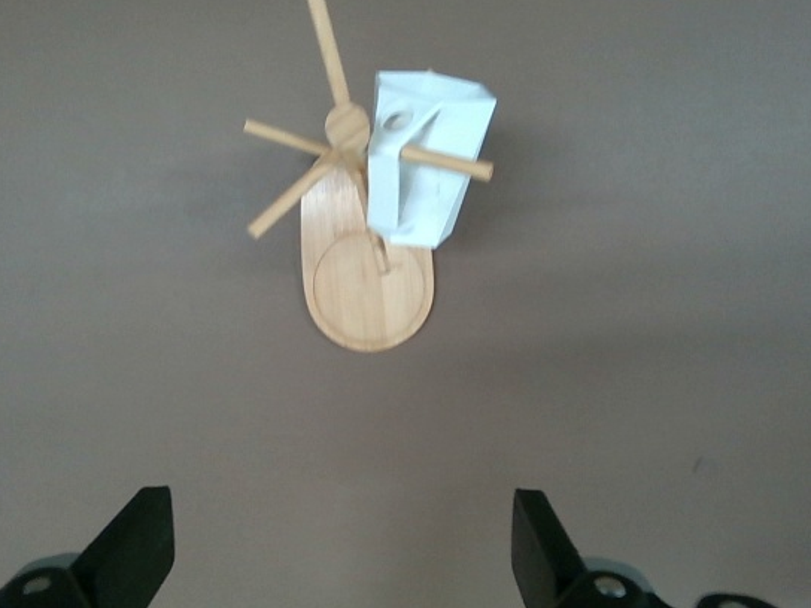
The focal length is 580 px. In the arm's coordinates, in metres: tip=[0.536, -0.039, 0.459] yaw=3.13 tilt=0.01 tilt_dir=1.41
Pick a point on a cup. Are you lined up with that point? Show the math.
Cup: at (419, 195)
Going straight down, the gripper lands at: (370, 322)
Error right in the image ≈ 0.038 m
Error up in the image ≈ 0.111 m
Image right, in the arm's axes = (cos(yaw), sin(yaw)) = (cos(3.13), sin(3.13)) = (-1.000, 0.012)
Image up, in the arm's axes = (-sin(yaw), cos(yaw)) = (-0.012, -1.000)
Move = error right × image right + error up × image up = 0.038 × (-1.000, 0.012) + 0.111 × (-0.012, -1.000) = (-0.039, -0.111) m
Target = tip + move = (0.536, -0.039) + (-0.039, -0.111) = (0.497, -0.150) m
Distance to move = √((-0.039)² + (-0.111)²) = 0.118 m
Lined up (within 0.02 m)? 0.118 ≥ 0.02, so no
